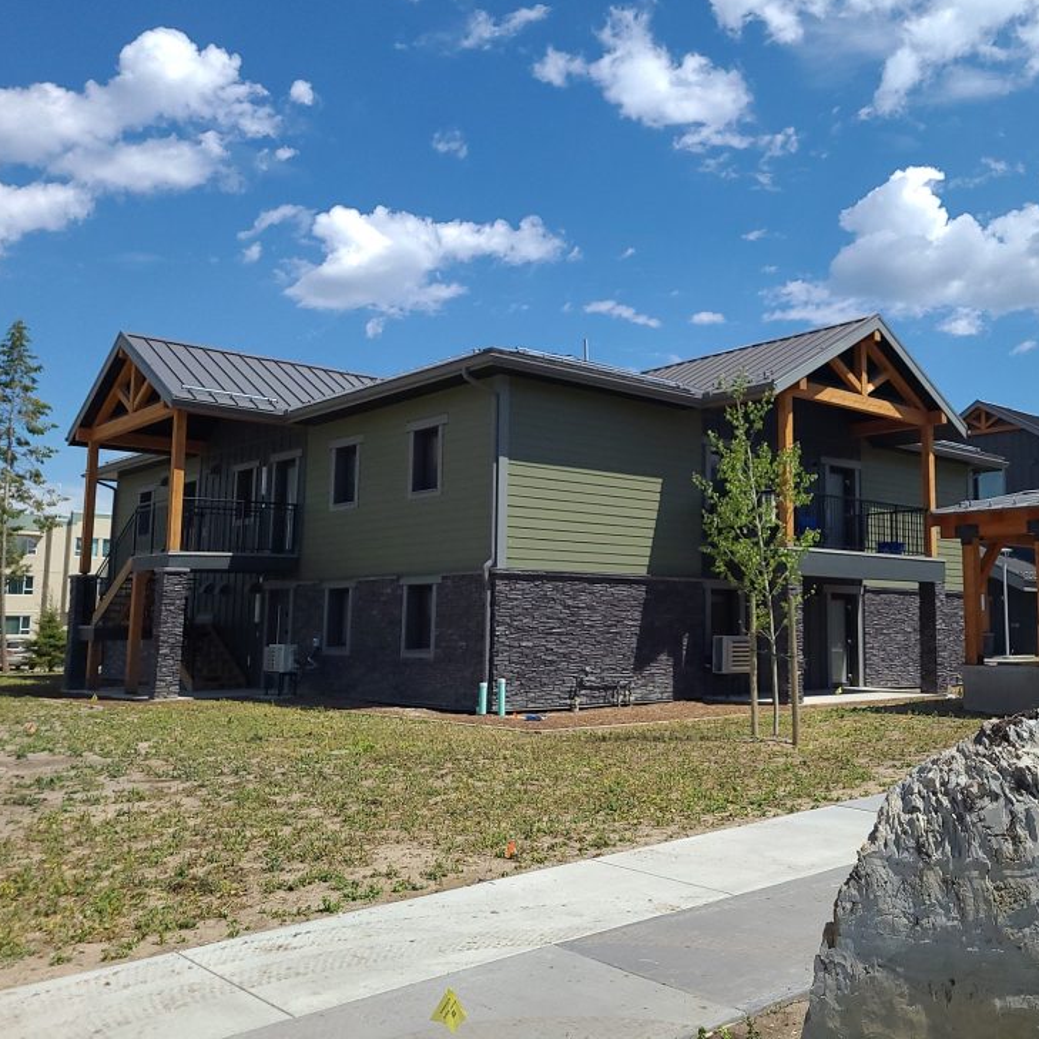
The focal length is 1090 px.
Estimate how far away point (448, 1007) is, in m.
4.469
